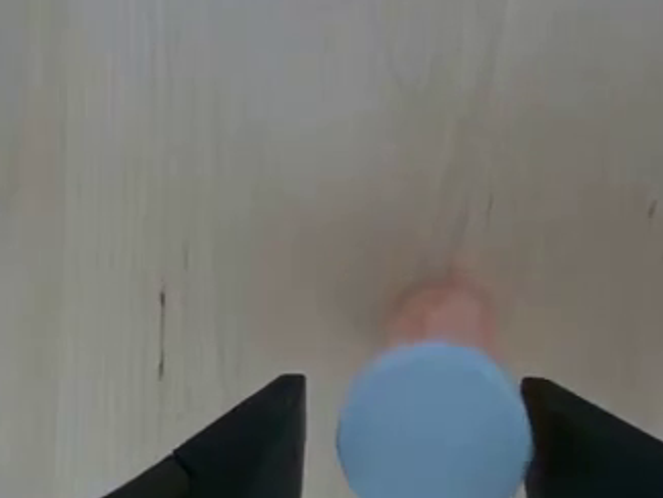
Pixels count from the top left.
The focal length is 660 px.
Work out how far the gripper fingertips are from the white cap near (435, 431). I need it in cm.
1.9

